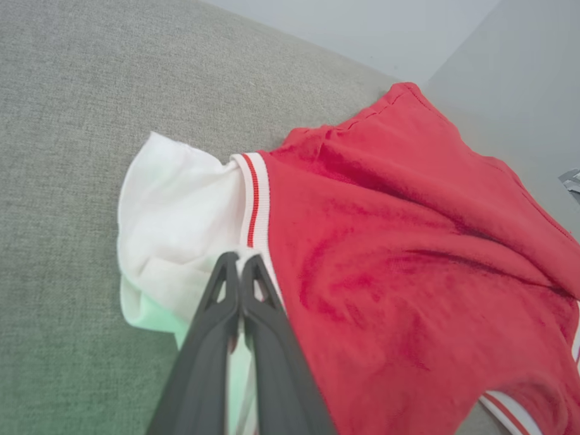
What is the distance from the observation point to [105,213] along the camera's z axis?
0.414 ft

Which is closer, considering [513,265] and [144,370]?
[144,370]

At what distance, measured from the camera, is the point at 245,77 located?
223mm

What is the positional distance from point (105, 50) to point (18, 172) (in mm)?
106

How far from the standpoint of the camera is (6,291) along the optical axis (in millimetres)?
98

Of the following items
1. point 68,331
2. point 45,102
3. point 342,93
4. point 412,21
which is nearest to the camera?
point 68,331

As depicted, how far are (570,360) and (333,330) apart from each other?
185 mm

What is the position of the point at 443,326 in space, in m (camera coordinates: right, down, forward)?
(0.082, 0.059, 0.181)

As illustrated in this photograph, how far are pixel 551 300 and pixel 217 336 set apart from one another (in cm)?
28.5

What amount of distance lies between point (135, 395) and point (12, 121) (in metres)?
0.133

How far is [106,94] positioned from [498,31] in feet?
2.704

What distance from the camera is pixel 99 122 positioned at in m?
0.146

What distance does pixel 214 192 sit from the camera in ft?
0.447

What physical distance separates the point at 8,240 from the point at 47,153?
0.143ft

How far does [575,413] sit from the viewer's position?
0.666 ft

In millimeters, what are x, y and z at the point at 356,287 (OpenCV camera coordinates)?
(33, 36, 167)

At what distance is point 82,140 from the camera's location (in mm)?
137

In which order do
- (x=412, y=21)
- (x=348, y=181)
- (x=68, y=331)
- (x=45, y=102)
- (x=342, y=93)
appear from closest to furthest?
1. (x=68, y=331)
2. (x=45, y=102)
3. (x=348, y=181)
4. (x=342, y=93)
5. (x=412, y=21)

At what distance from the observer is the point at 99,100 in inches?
6.04

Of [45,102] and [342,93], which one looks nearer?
[45,102]

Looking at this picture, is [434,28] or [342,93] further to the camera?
[434,28]

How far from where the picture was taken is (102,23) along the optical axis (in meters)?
0.191

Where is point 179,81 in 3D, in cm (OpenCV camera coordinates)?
(-7.1, -8.7, 19.0)
